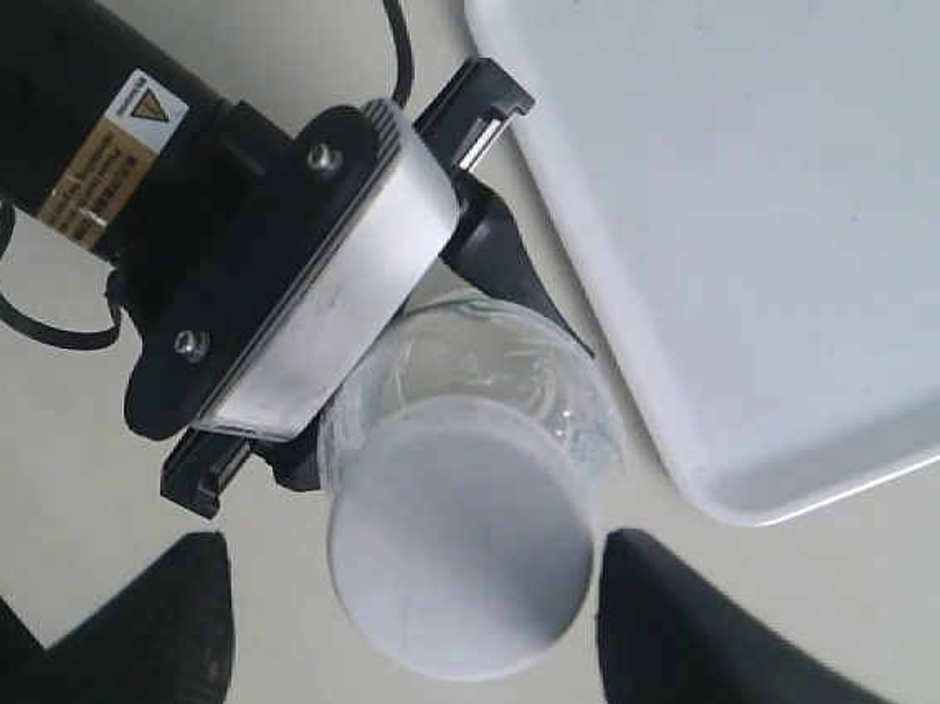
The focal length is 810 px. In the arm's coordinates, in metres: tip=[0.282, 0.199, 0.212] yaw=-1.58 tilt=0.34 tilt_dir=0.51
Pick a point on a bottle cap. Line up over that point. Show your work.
Bottle cap: at (460, 544)
Where the gripper would land: (419, 594)
Error right in the picture ≈ 0.006 m
Error up in the picture ≈ 0.008 m
Picture right, in the arm's axes = (cos(yaw), sin(yaw)) = (cos(-1.58), sin(-1.58)) = (-0.009, -1.000)
Picture up, in the arm's axes = (-sin(yaw), cos(yaw)) = (1.000, -0.009)
Move = error right · picture right + error up · picture up = 0.006 · (-0.009, -1.000) + 0.008 · (1.000, -0.009) = (0.008, -0.006) m
New position = tip + move = (0.282, 0.199) + (0.008, -0.006) = (0.290, 0.193) m
Length of the move = √(0.008² + (-0.006)²) = 0.010 m
Lined up to begin with (within 0.02 m)? 0.010 < 0.02, so yes
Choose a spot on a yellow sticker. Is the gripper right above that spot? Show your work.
Yellow sticker: at (123, 141)
Where the gripper would land: (419, 594)
Error right in the picture ≈ -0.084 m
Error up in the picture ≈ 0.081 m
Picture right, in the arm's axes = (cos(yaw), sin(yaw)) = (cos(-1.58), sin(-1.58)) = (-0.009, -1.000)
Picture up, in the arm's axes = (-sin(yaw), cos(yaw)) = (1.000, -0.009)
Move = error right · picture right + error up · picture up = -0.084 · (-0.009, -1.000) + 0.081 · (1.000, -0.009) = (0.082, 0.083) m
New position = tip + move = (0.282, 0.199) + (0.082, 0.083) = (0.364, 0.282) m
Length of the move = √(0.082² + 0.083²) = 0.117 m
Lined up (within 0.02 m)? 0.117 ≥ 0.02, so no
